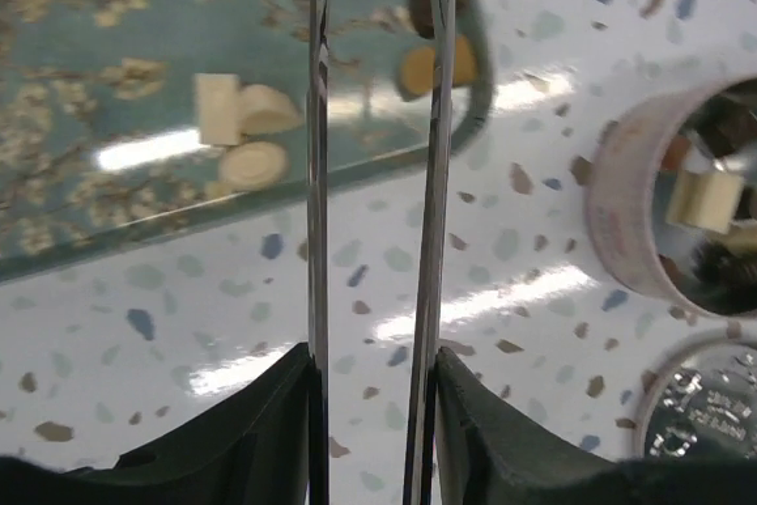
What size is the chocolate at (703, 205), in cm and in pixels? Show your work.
Real size ~ 3.5 cm
Endpoints: (699, 228), (711, 170)
Size in pixels = sqrt((711 - 699)**2 + (228 - 170)**2) = 59 px
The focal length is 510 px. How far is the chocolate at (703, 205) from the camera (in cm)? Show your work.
Distance from the camera = focal length * real size / size in pixels = 510 * 3.5 / 59 = 30.3 cm
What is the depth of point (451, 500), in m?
0.094
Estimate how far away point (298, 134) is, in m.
0.289
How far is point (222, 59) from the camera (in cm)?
27.6
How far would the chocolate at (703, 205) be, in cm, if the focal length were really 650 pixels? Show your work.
Distance from the camera = focal length * real size / size in pixels = 650 * 3.5 / 59 = 38.6 cm
